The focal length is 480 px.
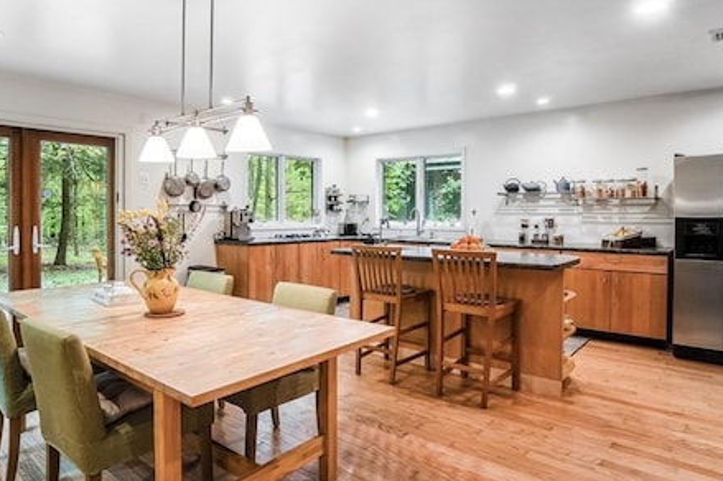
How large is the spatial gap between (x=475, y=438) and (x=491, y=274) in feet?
3.19

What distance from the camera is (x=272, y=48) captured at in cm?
348

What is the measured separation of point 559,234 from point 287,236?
3319 mm

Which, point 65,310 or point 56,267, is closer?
point 65,310

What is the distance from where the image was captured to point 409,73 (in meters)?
4.16

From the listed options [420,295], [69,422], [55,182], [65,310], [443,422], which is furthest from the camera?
[55,182]

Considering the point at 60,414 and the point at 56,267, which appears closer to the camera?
the point at 60,414

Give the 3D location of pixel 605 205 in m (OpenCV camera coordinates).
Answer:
(2.66, -0.40, 5.46)

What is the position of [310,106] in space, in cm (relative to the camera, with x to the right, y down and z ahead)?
(-59, -153, 539)

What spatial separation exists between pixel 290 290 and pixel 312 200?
459cm

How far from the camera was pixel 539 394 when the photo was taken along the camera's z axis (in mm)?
3499

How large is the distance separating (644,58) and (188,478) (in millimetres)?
4211

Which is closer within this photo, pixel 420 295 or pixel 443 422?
pixel 443 422

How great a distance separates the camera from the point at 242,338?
2.01 m

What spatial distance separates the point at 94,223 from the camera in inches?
185

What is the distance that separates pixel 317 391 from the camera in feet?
7.78

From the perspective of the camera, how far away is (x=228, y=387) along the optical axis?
1498mm

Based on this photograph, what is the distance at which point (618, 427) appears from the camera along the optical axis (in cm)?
300

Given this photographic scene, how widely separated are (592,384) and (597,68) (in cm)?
252

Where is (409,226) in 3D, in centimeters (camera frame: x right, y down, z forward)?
(67, -22, 705)

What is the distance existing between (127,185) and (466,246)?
3436 millimetres

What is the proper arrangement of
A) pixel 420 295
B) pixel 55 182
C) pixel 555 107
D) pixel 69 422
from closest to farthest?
pixel 69 422, pixel 420 295, pixel 55 182, pixel 555 107

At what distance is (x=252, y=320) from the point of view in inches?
91.7
